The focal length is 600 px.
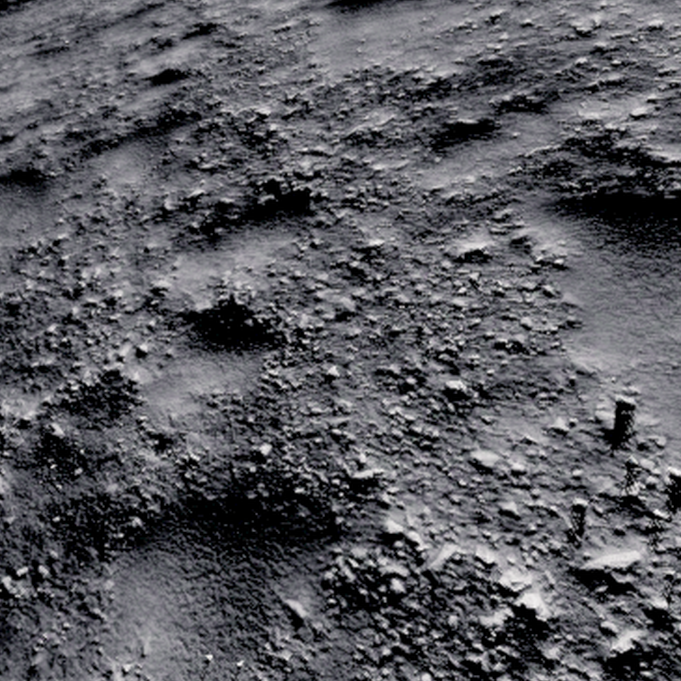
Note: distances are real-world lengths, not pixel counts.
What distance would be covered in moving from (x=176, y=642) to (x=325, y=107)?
3795mm

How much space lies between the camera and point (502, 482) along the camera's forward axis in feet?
8.46

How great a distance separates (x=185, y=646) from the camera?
261cm

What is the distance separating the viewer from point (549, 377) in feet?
9.07

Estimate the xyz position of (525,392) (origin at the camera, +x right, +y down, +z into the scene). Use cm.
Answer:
(78, 20, 276)

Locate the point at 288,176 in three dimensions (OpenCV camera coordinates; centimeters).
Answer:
(-39, -123, 428)

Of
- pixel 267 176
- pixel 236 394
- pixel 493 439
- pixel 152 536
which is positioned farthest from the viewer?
pixel 267 176

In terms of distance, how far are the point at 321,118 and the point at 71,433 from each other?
2.95 meters

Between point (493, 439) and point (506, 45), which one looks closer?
point (493, 439)

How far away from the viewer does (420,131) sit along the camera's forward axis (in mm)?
4083

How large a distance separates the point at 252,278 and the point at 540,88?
2.31m

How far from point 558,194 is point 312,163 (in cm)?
176

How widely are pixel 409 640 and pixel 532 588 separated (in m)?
0.47

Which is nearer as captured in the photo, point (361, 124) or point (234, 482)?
point (234, 482)

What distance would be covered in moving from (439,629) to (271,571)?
0.70 metres

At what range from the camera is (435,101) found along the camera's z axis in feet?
13.9

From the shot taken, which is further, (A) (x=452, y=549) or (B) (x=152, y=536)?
(B) (x=152, y=536)

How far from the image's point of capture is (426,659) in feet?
7.65

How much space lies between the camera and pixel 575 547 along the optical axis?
7.81 feet

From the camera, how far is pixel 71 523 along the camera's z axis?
313 centimetres

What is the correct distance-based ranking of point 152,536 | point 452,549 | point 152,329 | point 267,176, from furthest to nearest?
point 267,176
point 152,329
point 152,536
point 452,549

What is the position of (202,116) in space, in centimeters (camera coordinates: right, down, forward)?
(-132, -214, 532)

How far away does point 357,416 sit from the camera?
9.67ft
